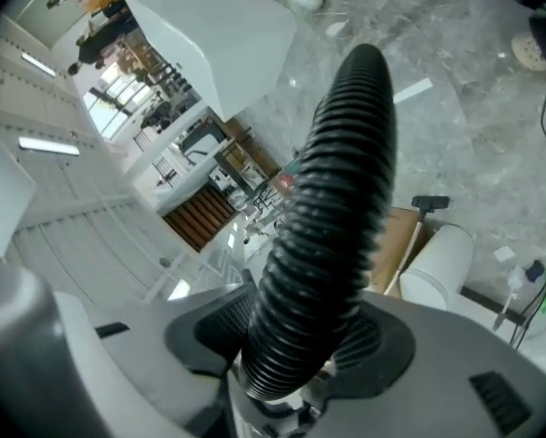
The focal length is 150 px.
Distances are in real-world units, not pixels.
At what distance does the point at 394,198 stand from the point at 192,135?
152.86 inches

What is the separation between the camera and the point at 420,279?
59.3 cm

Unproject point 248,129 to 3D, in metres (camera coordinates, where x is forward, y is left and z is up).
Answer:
(2.433, 0.459, 1.590)

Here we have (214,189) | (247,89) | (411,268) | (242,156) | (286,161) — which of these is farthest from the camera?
(214,189)

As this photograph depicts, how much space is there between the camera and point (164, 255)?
269.0 centimetres

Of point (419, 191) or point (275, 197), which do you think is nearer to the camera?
point (419, 191)

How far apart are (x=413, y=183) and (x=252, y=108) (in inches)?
81.56

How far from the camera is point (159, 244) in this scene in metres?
2.766

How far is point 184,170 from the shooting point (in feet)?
24.401

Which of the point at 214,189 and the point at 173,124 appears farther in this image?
the point at 214,189

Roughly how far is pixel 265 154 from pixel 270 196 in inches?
54.77

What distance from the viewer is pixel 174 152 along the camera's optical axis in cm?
703.5

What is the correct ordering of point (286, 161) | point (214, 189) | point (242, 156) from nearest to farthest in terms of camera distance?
point (286, 161), point (242, 156), point (214, 189)

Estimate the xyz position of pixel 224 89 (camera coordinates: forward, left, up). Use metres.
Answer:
(0.718, 0.308, 0.765)

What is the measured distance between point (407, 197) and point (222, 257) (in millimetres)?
4378

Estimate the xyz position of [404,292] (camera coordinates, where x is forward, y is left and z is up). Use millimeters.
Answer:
(858, -991, -586)

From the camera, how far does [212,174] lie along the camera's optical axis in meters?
3.731

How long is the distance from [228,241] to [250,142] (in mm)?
3764

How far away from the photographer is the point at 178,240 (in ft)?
10.016

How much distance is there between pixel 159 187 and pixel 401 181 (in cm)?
934.7

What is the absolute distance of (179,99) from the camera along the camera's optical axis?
301.3cm

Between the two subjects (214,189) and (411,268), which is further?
(214,189)

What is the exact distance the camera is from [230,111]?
3.287ft
